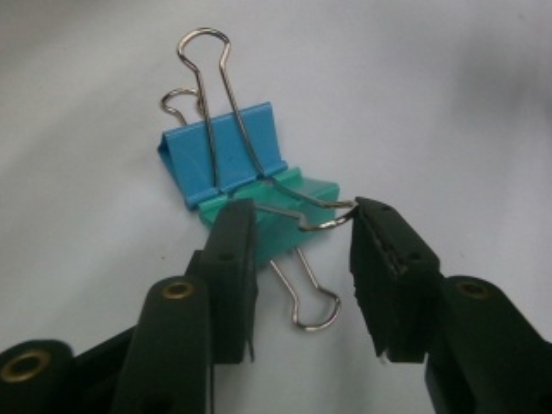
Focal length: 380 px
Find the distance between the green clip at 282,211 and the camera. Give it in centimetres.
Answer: 10.6cm
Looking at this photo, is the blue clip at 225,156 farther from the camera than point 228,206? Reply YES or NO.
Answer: YES
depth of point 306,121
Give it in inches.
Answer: 6.7in
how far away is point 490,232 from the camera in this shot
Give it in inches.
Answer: 6.5in
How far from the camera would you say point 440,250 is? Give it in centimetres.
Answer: 15.4cm
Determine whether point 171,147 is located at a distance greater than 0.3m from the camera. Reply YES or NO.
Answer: NO
